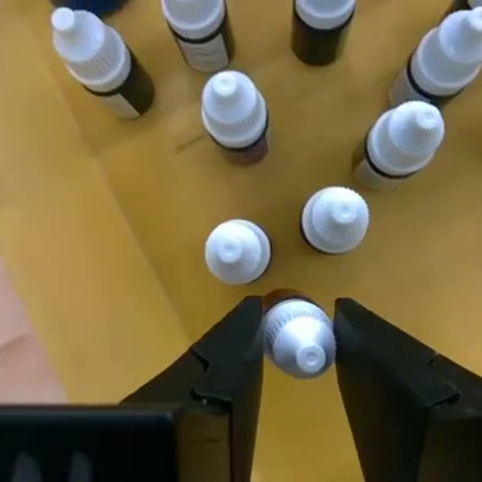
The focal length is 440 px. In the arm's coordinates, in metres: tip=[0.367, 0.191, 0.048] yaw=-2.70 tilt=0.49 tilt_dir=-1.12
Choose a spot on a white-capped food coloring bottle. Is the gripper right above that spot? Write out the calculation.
White-capped food coloring bottle: pixel (297, 336)
Going straight down, the gripper lands at: (305, 320)
Gap right in the picture ≈ -0.003 m
Gap up in the picture ≈ -0.003 m
Picture right, in the arm's axes = (cos(yaw), sin(yaw)) = (cos(-2.70), sin(-2.70)) = (-0.904, -0.427)
Picture up, in the arm's axes = (-sin(yaw), cos(yaw)) = (0.427, -0.904)
Move = gap right · picture right + gap up · picture up = -0.003 · (-0.904, -0.427) + (-0.003) · (0.427, -0.904) = (0.001, 0.004) m
New position = tip + move = (0.367, 0.191) + (0.001, 0.004) = (0.368, 0.195) m
Distance to move = √(0.001² + 0.004²) = 0.004 m
Lined up (within 0.02 m)? 0.004 < 0.02, so yes
